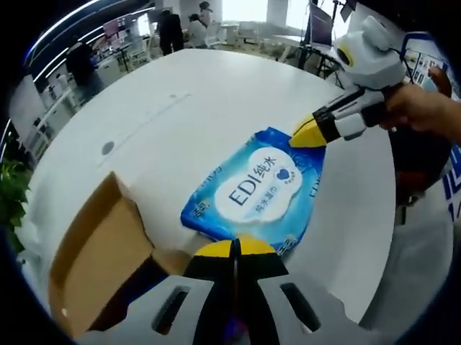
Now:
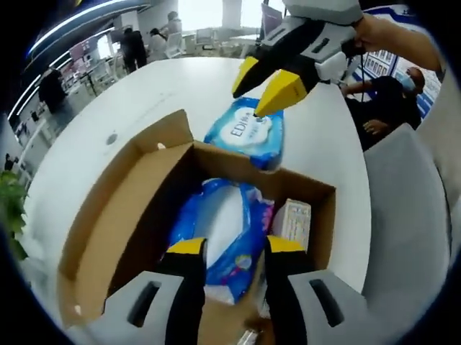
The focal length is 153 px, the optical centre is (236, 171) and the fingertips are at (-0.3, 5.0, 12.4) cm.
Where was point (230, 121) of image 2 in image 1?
[238, 170]
